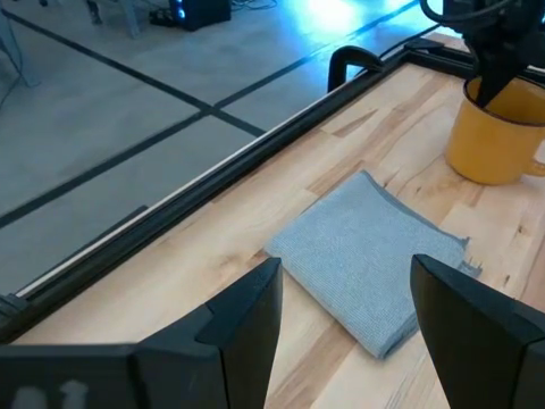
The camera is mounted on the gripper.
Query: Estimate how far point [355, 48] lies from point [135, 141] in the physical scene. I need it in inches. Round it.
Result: ~71in.
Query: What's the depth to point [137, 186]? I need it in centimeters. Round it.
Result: ~187cm.
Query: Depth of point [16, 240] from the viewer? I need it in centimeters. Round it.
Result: ~165cm.
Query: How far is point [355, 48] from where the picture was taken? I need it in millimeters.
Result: ~635mm.
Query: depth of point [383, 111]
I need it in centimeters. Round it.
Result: ~57cm.
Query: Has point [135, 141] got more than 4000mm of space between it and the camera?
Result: Nope.
